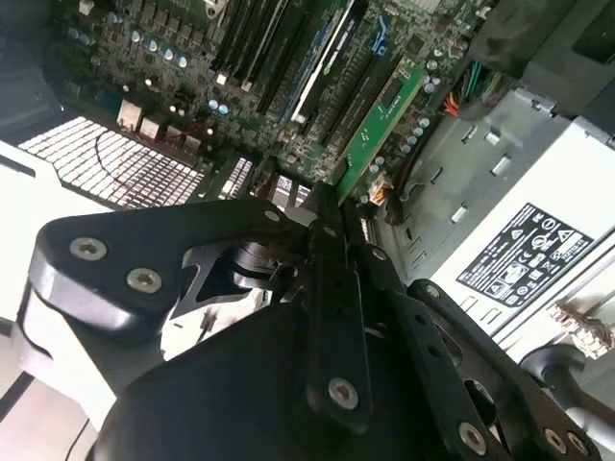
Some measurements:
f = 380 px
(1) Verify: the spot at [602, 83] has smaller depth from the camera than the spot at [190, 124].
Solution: yes
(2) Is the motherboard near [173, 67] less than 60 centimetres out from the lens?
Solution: yes
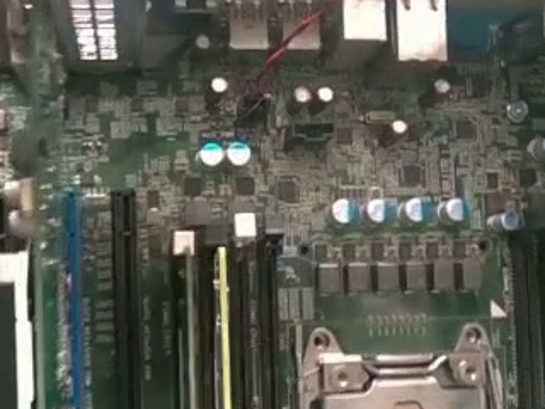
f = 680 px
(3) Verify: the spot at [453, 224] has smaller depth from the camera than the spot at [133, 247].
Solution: no
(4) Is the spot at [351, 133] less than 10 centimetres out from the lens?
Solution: no
